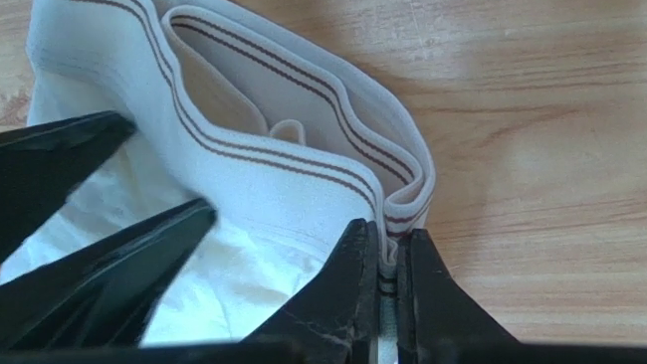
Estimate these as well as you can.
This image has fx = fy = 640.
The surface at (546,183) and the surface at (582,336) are 2.1 inches apart.
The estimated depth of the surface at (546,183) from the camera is 6.7 inches.
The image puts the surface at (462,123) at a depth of 6.7 inches.
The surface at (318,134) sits 7.0 inches from the camera.
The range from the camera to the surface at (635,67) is 5.7 inches.
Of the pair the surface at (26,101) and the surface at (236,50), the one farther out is the surface at (26,101).
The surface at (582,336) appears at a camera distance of 7.4 inches.
